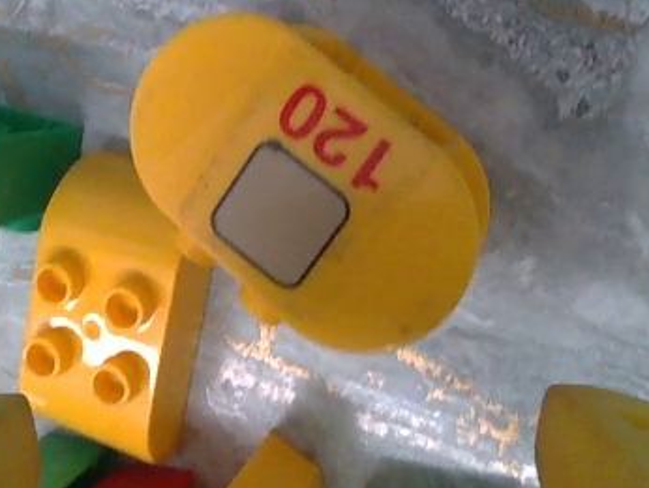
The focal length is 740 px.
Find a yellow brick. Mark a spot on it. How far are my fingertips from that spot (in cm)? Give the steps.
Where the fingertips would meet: pixel (288, 426), depth ≈ 9.3 cm
Yellow brick: pixel (113, 327), depth ≈ 14.1 cm
Ahead = object depth − fingertip depth = 14.1 − 9.3 = 4.8 cm
Right of the fingertips ≈ -3.3 cm
Down from the fingertips ≈ -0.1 cm
Straight-line distance = √(ahead² + right² + down²) = √(4.8² + (-3.3)² + (-0.1)²) = 5.8 cm
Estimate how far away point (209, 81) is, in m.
0.120
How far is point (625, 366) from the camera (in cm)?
13.3
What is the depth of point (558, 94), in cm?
13.2
